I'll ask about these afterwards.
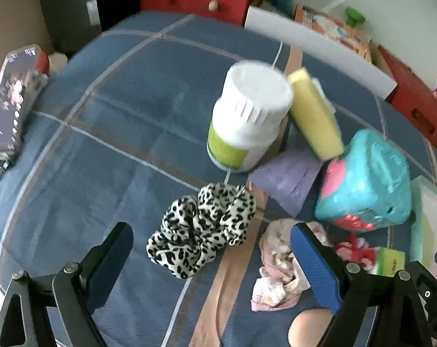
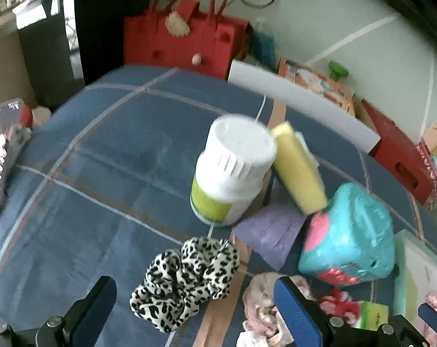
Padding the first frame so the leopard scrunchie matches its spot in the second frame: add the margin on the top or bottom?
Top

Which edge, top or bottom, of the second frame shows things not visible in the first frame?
Top

